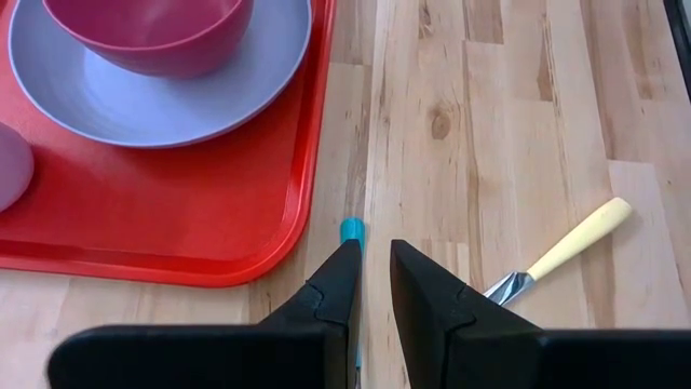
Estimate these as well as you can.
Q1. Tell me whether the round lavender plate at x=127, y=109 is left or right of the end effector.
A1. Left

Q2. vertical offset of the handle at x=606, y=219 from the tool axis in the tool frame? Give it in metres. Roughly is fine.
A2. Down by 0.06 metres

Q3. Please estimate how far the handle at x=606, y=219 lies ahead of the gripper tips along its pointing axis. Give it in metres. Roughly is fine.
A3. 0.17 metres

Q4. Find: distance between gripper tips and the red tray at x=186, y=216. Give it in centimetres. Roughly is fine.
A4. 22 centimetres

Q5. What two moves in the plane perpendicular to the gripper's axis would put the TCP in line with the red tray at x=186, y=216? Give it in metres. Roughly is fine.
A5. Left by 0.14 metres, then down by 0.06 metres

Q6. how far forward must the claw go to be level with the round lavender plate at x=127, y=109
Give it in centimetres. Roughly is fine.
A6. 21 centimetres

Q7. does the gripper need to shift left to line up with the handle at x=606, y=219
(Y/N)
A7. N

